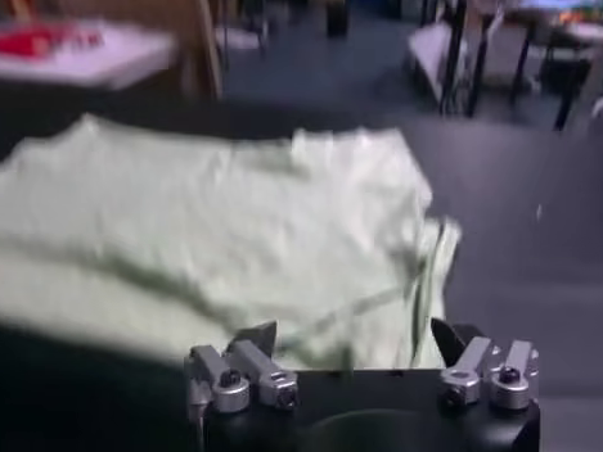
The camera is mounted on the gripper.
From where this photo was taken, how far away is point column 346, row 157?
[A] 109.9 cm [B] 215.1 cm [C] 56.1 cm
[C]
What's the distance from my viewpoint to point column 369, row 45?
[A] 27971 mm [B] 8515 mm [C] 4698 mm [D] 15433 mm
[C]
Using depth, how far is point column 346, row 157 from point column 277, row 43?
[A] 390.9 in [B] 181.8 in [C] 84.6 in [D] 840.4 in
[B]
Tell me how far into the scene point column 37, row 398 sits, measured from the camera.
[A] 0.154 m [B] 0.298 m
[B]
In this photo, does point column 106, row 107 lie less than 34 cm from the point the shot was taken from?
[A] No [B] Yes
[A]
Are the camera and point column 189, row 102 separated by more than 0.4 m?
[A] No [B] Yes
[B]
